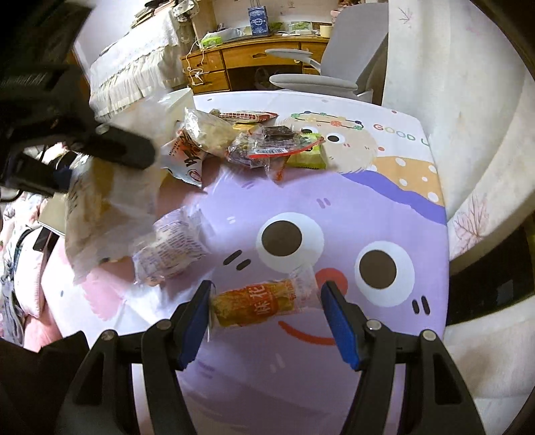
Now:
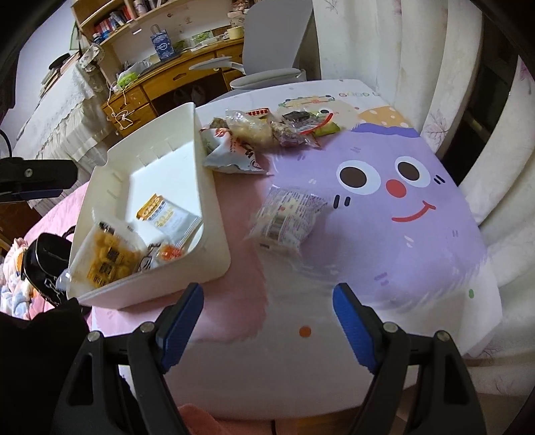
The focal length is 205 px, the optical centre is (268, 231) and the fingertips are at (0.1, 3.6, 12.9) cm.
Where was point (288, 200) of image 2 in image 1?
[164, 231]
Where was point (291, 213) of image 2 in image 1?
[152, 245]
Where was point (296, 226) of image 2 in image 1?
[151, 260]
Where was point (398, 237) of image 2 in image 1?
[265, 346]
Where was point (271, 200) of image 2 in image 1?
[158, 222]
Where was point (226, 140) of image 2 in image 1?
[174, 141]
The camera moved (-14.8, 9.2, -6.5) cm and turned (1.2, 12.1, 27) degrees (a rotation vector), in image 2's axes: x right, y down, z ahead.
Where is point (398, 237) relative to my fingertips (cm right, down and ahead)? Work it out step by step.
In image 1: (265, 346)
Lens distortion: too large to triangulate
Estimated depth ≈ 21.7 cm
Right of the camera ≈ 16.0 cm
Down from the camera ≈ 0.7 cm
From the fingertips = (right, down, depth) - fingertips = (16.0, 0.7, 21.7) - (0.1, 3.6, 12.9) = (15.9, -2.9, 8.8) cm
Is that point where the fingertips would close? no
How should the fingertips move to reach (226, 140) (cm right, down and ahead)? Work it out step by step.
In image 1: (174, 141)
Lens distortion: too large to triangulate
Estimated depth ≈ 25.6 cm
Right of the camera ≈ -5.7 cm
Down from the camera ≈ -12.3 cm
From the fingertips = (right, down, depth) - fingertips = (-5.7, -12.3, 25.6) - (0.1, 3.6, 12.9) = (-5.8, -15.9, 12.7) cm
Is that point where the fingertips would close? no
